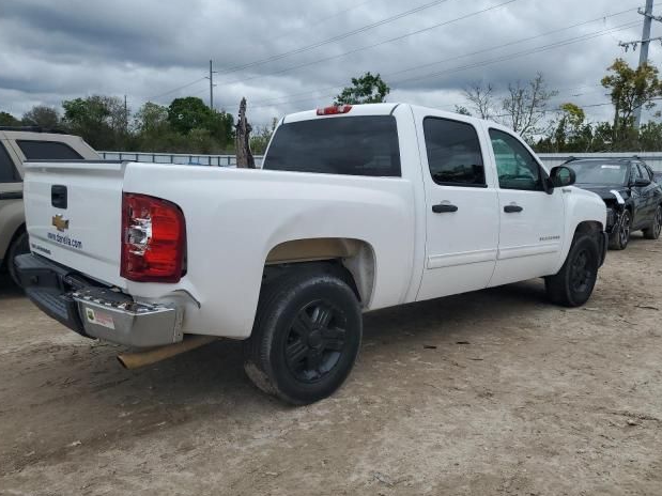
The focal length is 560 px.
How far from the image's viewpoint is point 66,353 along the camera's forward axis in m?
4.44

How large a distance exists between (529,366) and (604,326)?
1.63m

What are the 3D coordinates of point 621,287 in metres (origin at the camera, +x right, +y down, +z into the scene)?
(3.85, 0.52, 7.38)

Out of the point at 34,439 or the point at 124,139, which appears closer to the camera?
the point at 34,439

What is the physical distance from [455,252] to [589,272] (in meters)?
2.77

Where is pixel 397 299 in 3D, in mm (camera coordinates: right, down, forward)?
(471, 368, 3959)

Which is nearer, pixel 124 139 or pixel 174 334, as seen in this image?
pixel 174 334

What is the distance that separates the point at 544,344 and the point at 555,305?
149 centimetres

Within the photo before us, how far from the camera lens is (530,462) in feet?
9.51

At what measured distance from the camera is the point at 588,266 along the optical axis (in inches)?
244

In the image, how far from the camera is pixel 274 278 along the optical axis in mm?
3295

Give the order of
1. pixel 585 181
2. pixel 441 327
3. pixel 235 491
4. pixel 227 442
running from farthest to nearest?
pixel 585 181 → pixel 441 327 → pixel 227 442 → pixel 235 491

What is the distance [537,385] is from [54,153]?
19.2ft

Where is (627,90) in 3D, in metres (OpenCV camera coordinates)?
(16.45, -8.76, 31.02)

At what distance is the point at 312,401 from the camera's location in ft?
11.3

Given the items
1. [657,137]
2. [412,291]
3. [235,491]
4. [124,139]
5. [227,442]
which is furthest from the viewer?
[124,139]

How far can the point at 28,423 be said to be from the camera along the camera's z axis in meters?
3.23

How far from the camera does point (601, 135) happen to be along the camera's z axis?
3238 centimetres

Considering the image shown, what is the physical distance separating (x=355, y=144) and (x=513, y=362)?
2.10 metres

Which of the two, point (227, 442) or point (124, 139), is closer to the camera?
point (227, 442)

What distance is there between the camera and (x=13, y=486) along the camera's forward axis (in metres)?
2.60

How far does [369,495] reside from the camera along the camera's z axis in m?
2.58

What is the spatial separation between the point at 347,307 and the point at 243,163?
416 centimetres
